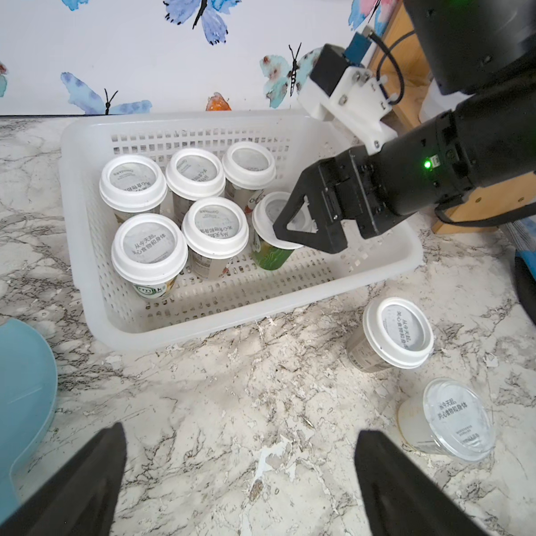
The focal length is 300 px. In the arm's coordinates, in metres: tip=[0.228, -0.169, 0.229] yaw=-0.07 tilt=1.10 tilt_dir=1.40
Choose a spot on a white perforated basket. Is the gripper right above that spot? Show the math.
White perforated basket: at (236, 295)
Where the gripper would land: (189, 482)
Gap right in the picture ≈ 0.041 m
Gap up in the picture ≈ 0.184 m
Picture right, in the arm's axes = (cos(yaw), sin(yaw)) = (cos(-0.07), sin(-0.07)) = (0.998, -0.070)
Picture up, in the arm's axes = (-sin(yaw), cos(yaw)) = (0.070, 0.998)
Move = gap right × picture right + gap up × picture up = 0.041 × (0.998, -0.070) + 0.184 × (0.070, 0.998) = (0.054, 0.181) m
New position = tip + move = (0.228, -0.169) + (0.054, 0.181) = (0.282, 0.012) m
Distance to move = √(0.054² + 0.181²) = 0.189 m
Lined up (within 0.02 m)? 0.189 ≥ 0.02, so no
